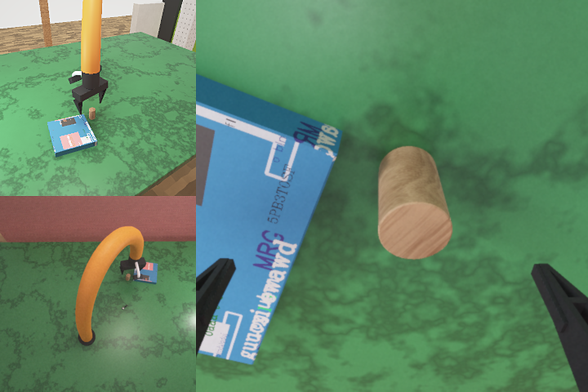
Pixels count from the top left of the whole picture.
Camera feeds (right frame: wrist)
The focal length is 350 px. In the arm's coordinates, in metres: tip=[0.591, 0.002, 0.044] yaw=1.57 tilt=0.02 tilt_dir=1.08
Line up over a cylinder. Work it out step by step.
Cylinder: at (412, 205)
Going straight down, the gripper lands at: (382, 241)
Gap right in the picture ≈ 0.009 m
Gap up in the picture ≈ 0.016 m
Picture right, in the arm's axes = (cos(yaw), sin(yaw)) = (cos(1.57), sin(1.57)) = (0.001, 1.000)
Picture up, in the arm's axes = (-sin(yaw), cos(yaw)) = (-1.000, 0.001)
Move = gap right · picture right + gap up · picture up = 0.009 · (0.001, 1.000) + 0.016 · (-1.000, 0.001) = (-0.016, 0.009) m
Target = tip + move = (0.591, 0.002) + (-0.016, 0.009) = (0.575, 0.011) m
Length of the move = √((-0.016)² + 0.009²) = 0.018 m
Lined up before moving (within 0.02 m)? 0.018 < 0.02, so yes
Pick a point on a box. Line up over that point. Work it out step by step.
Box: at (210, 196)
Going straight down, the gripper lands at: (382, 241)
Gap right in the picture ≈ -0.066 m
Gap up in the picture ≈ 0.006 m
Picture right, in the arm's axes = (cos(yaw), sin(yaw)) = (cos(1.57), sin(1.57)) = (0.001, 1.000)
Picture up, in the arm's axes = (-sin(yaw), cos(yaw)) = (-1.000, 0.001)
Move = gap right · picture right + gap up · picture up = -0.066 · (0.001, 1.000) + 0.006 · (-1.000, 0.001) = (-0.006, -0.066) m
Target = tip + move = (0.591, 0.002) + (-0.006, -0.066) = (0.585, -0.064) m
Length of the move = √((-0.006)² + (-0.066)²) = 0.066 m
Lined up before moving (within 0.02 m)? 0.066 ≥ 0.02, so no
